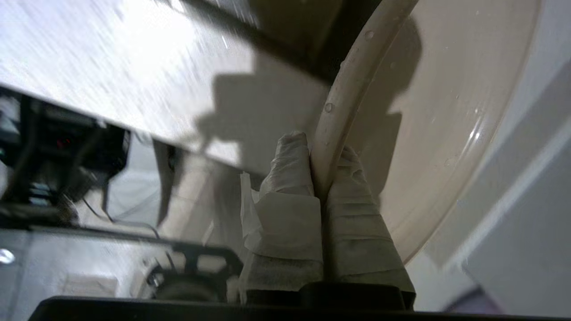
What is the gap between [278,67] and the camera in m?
0.241

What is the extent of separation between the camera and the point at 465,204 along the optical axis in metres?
0.359

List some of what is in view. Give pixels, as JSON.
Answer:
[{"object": "cream-white plate", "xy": [428, 111]}]

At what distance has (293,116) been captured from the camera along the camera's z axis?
0.261 meters
